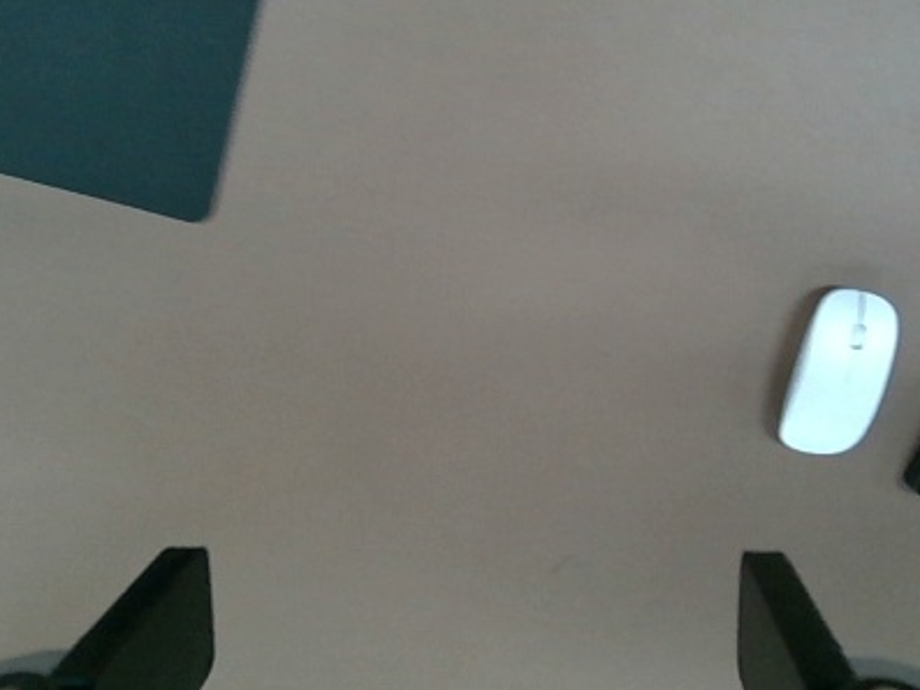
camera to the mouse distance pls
564 millimeters
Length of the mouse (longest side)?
110 millimeters
